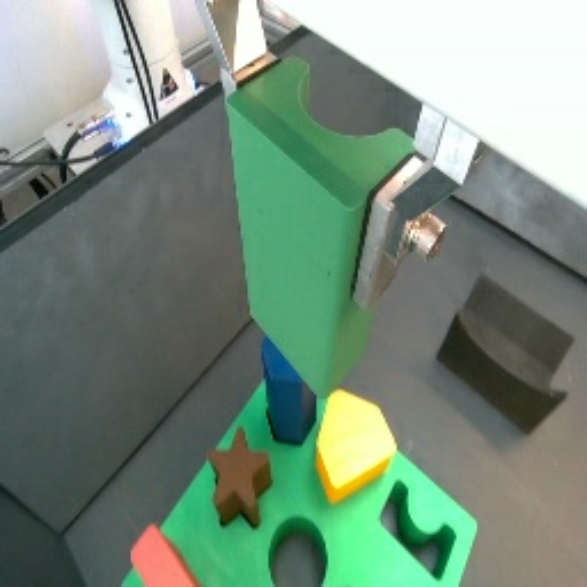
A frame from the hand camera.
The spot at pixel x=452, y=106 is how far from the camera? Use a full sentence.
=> Seen from the camera, the spot at pixel x=452, y=106 lies at a depth of 2.7 in.
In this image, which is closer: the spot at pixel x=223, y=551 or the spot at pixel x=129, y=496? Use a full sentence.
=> In the comparison between the spot at pixel x=223, y=551 and the spot at pixel x=129, y=496, the closer to the camera is the spot at pixel x=223, y=551.
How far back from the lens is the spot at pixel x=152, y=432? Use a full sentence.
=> The scene depth at the spot at pixel x=152, y=432 is 16.9 in.
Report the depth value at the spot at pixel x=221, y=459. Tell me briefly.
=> The spot at pixel x=221, y=459 sits 12.2 in from the camera.
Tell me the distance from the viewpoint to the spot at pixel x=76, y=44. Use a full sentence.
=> The z-distance from the camera to the spot at pixel x=76, y=44 is 30.4 in.
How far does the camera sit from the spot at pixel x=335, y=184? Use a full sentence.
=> Looking through the camera, the spot at pixel x=335, y=184 is about 4.6 in away.
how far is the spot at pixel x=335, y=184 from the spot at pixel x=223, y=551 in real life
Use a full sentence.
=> The distance from the spot at pixel x=223, y=551 to the spot at pixel x=335, y=184 is 11.7 in.
